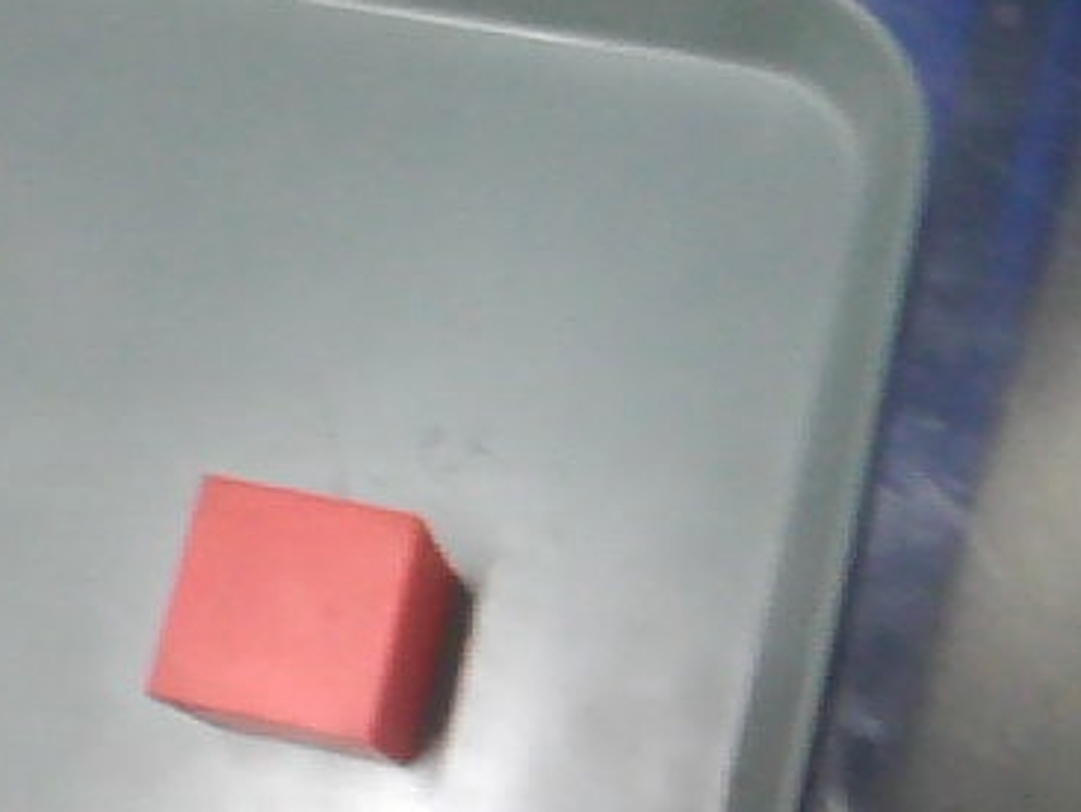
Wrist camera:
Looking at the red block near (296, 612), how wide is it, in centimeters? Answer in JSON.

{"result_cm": 3.6}

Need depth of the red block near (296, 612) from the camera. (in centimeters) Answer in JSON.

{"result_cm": 21.4}

